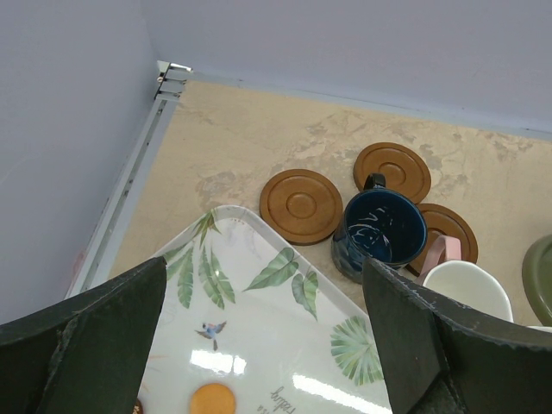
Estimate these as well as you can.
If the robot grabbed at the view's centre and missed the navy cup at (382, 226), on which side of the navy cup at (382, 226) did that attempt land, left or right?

Left.

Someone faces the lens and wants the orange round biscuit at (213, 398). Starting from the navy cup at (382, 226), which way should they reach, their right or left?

Right.

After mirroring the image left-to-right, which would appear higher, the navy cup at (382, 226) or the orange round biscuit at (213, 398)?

The navy cup.

